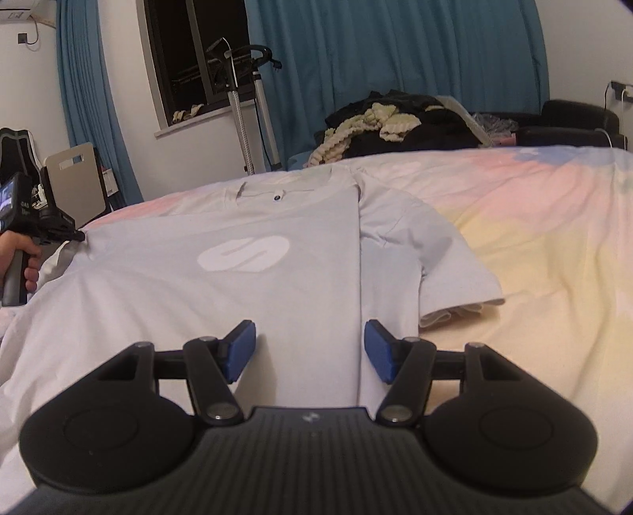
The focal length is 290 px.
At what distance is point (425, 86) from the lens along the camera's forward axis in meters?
1.262

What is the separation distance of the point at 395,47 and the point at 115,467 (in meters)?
1.643

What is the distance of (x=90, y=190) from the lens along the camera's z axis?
1.029 meters

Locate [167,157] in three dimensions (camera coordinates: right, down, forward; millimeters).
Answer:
(-874, -604, 1585)

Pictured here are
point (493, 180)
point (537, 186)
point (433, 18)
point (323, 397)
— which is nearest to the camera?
point (323, 397)

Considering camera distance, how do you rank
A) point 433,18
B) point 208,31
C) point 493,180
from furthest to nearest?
1. point 208,31
2. point 433,18
3. point 493,180

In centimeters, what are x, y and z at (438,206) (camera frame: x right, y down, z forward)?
(15.7, -6.0, 33.3)

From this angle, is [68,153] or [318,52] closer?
[68,153]

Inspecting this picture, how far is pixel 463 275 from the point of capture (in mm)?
160

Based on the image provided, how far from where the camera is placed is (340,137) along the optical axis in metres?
1.146

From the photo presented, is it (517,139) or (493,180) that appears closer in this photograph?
(493,180)

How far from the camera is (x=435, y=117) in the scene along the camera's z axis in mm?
1004

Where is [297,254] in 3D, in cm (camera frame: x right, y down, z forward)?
(-1.2, -0.2, 28.1)

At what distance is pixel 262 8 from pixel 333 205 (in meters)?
1.390

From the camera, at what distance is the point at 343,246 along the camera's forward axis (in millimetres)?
269

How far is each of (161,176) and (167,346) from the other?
177.1cm

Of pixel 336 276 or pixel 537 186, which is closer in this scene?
pixel 336 276

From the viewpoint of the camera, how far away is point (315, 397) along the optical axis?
14.6cm

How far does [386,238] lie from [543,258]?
15.6 centimetres

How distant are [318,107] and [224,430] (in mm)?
1554

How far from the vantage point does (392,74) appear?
1.266 metres

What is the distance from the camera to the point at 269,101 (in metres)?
1.220

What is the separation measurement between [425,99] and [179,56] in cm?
146.0
